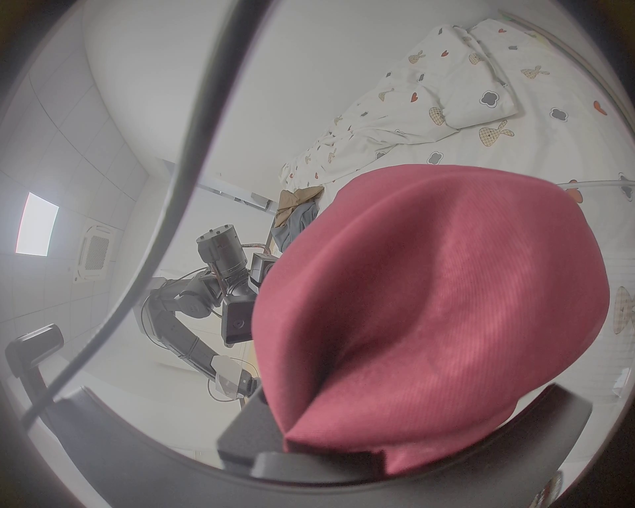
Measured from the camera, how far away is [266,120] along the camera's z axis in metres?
1.083

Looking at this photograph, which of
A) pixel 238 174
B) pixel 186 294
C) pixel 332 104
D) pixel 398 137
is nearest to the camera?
pixel 186 294

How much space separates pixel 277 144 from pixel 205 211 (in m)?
2.559

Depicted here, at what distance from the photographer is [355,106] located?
76.9 cm

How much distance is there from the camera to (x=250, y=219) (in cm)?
358.7

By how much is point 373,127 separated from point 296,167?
91.9cm

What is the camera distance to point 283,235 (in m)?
0.944

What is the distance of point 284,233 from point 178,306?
737 mm

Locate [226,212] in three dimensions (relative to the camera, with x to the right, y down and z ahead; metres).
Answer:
(-1.907, -0.895, 3.313)

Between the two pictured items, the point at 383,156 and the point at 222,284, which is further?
the point at 383,156

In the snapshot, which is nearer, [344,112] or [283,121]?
[344,112]

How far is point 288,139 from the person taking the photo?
4.111 feet

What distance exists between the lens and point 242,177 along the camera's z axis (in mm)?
2002

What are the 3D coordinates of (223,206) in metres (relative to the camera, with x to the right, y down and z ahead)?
(-1.980, -1.029, 3.309)

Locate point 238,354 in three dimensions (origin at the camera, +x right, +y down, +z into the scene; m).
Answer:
(-1.461, 1.858, 2.767)

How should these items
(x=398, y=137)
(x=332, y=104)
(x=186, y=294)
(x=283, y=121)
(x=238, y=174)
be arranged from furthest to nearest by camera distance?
1. (x=238, y=174)
2. (x=283, y=121)
3. (x=332, y=104)
4. (x=398, y=137)
5. (x=186, y=294)

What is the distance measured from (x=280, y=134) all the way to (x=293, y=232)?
93.7 centimetres

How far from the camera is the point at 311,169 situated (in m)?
1.114

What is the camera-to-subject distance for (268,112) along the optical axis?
100.3 centimetres

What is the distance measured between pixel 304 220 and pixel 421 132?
0.641m

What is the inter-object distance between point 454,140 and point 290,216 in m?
0.767

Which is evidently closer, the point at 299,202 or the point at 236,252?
the point at 236,252

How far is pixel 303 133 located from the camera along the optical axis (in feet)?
3.796
